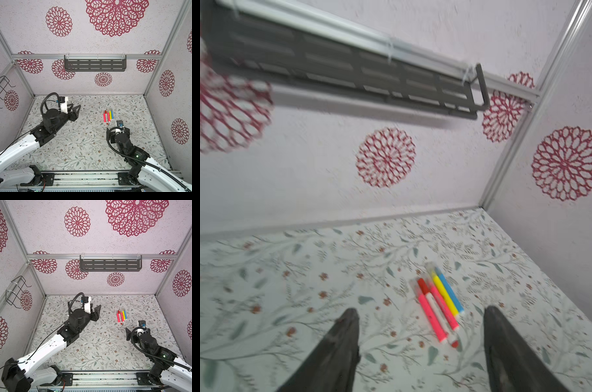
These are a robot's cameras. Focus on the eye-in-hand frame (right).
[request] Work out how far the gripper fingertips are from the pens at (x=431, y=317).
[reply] 40.4 centimetres
